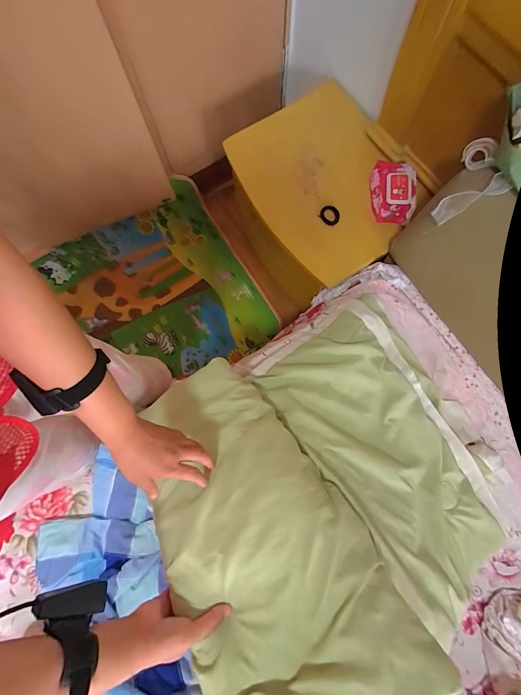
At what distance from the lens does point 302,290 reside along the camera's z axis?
1.228 metres

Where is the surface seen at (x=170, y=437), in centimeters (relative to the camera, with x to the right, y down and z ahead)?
(-13.7, 13.7, 47.8)

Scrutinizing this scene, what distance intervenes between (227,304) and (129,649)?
1035mm

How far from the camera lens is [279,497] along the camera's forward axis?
1.572 ft

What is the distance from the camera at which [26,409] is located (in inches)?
18.50

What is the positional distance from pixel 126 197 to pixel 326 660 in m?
1.262

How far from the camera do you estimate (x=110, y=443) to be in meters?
0.400

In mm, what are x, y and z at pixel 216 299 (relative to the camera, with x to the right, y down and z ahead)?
(-178, -193, 1264)

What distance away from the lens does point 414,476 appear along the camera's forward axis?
0.636 meters

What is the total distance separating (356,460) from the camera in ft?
1.966

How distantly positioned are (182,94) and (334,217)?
0.786 meters

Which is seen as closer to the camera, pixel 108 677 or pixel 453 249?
pixel 108 677

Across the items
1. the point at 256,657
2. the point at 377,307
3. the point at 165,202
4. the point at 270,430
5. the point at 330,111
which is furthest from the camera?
the point at 165,202

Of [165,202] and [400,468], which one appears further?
[165,202]

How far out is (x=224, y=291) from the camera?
126.2 cm

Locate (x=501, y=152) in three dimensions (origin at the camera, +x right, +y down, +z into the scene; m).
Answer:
(0.412, -0.333, 0.537)

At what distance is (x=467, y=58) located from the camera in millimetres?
638

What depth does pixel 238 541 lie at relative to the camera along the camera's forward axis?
0.459 m

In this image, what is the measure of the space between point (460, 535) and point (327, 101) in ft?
3.692

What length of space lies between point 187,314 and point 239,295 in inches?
8.71

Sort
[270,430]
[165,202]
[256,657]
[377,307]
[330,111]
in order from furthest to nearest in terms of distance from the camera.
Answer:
[165,202]
[330,111]
[377,307]
[270,430]
[256,657]

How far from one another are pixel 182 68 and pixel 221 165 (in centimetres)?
32.6

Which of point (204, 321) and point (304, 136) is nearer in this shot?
point (304, 136)
